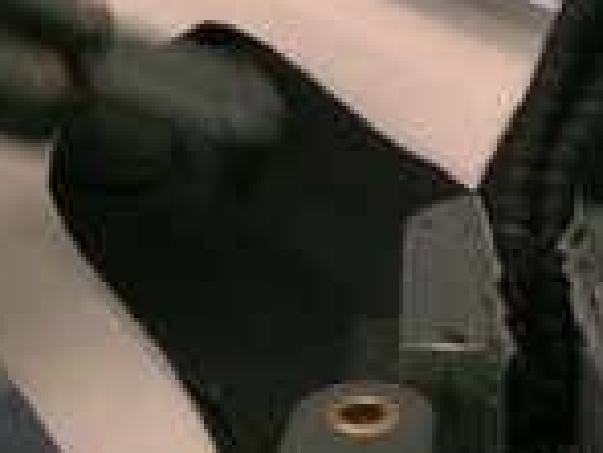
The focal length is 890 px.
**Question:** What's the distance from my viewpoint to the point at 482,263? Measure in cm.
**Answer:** Approx. 8.8 cm

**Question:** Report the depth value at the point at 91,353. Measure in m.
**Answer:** Approx. 0.251 m

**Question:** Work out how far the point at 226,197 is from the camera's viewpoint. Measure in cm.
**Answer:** Approx. 20.1 cm

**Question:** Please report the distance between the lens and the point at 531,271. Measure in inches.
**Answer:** Approx. 3.7 in

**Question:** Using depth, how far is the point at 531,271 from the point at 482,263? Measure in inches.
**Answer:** Approx. 0.4 in

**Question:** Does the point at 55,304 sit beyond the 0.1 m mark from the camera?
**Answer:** Yes

